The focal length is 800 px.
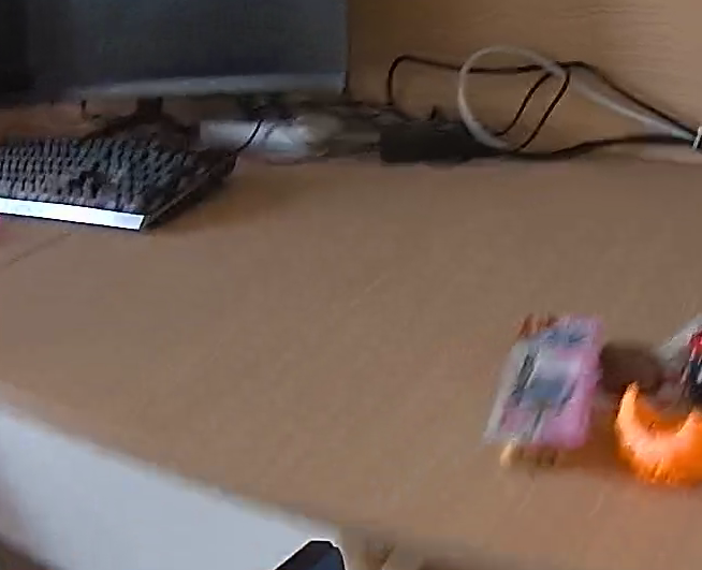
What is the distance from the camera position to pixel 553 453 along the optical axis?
0.339m

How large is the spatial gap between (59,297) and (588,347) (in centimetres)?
39.7

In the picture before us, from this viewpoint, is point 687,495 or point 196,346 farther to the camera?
point 196,346

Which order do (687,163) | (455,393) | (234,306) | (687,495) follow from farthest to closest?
(687,163) → (234,306) → (455,393) → (687,495)

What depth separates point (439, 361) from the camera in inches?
16.93

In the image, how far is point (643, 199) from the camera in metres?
0.633

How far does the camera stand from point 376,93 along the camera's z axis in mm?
859

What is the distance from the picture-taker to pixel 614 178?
684 mm

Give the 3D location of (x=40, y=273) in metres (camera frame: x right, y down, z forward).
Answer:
(-0.263, -0.015, 0.635)

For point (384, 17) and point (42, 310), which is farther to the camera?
point (384, 17)

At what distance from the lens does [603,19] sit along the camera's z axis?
0.694 m

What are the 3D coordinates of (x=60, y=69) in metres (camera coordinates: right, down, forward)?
(-0.368, -0.269, 0.920)

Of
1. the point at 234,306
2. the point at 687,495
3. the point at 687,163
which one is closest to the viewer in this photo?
the point at 687,495

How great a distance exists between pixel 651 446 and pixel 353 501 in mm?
129

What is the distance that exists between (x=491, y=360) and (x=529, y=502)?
0.388ft

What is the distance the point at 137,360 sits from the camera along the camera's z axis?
1.570 feet

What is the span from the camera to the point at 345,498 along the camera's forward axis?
337 millimetres

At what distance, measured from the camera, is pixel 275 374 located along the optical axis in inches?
17.34

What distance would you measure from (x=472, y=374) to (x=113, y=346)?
0.234 m

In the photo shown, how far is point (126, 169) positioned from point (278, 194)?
6.32 inches

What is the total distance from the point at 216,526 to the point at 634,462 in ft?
0.692

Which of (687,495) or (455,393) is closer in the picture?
(687,495)

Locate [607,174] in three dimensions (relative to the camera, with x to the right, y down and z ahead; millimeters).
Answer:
(229, -104, 694)
